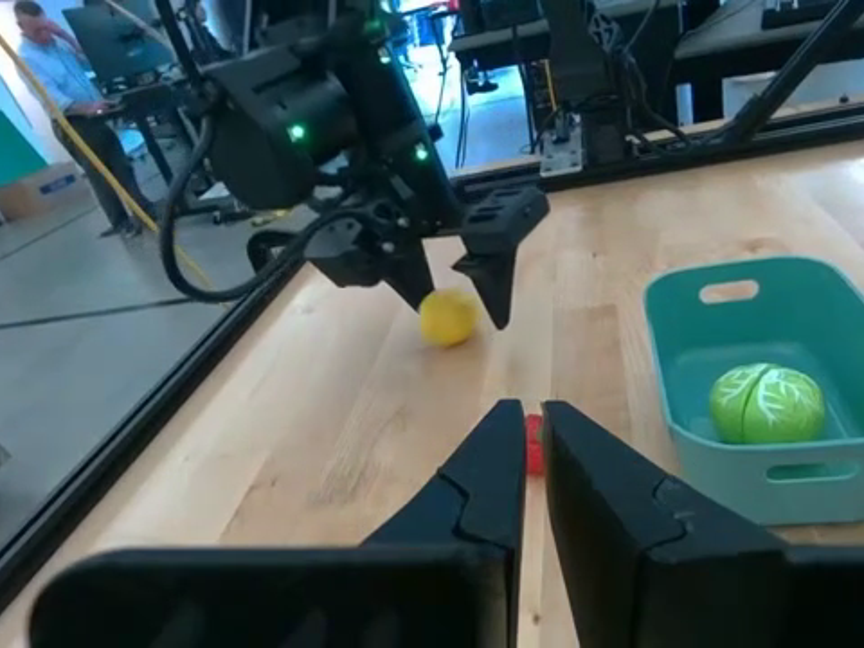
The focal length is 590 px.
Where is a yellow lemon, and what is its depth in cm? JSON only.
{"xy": [449, 312], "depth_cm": 43.6}
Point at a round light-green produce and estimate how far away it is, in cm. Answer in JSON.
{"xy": [769, 411], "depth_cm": 26.1}
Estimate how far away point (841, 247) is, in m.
0.437
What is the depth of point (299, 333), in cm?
52.3
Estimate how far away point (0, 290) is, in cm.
366.9
